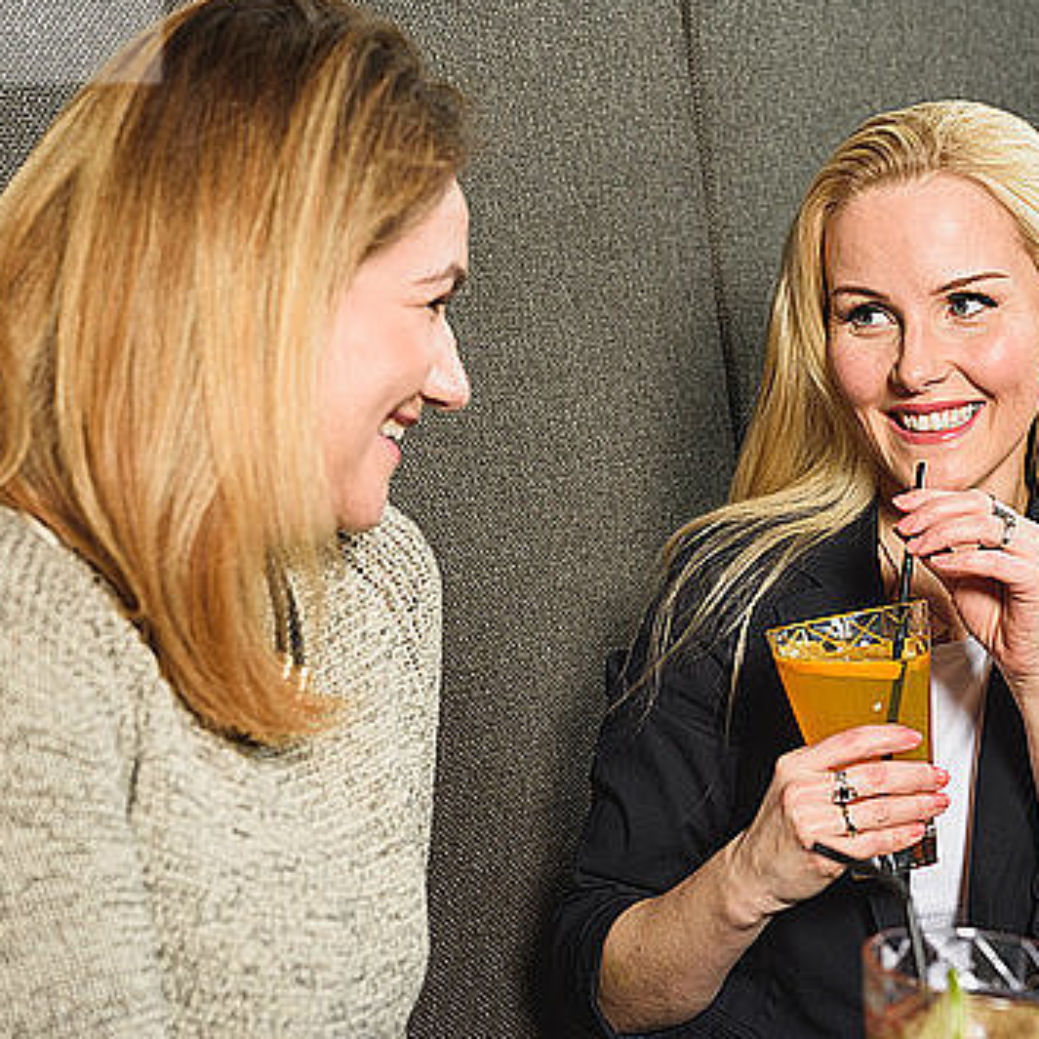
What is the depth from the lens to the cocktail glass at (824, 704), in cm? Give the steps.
Edge pixels: (866, 608), (910, 868)
Physical size across the line of sight: about 20.2 cm
Apparent size = sqrt((910 - 866)^2 + (868 - 608)^2) = 264 px
Focal length: about 1940 px
Depth = focal length * physical size / apparent size = 1940 * 20.2 / 264 = 148.4 cm
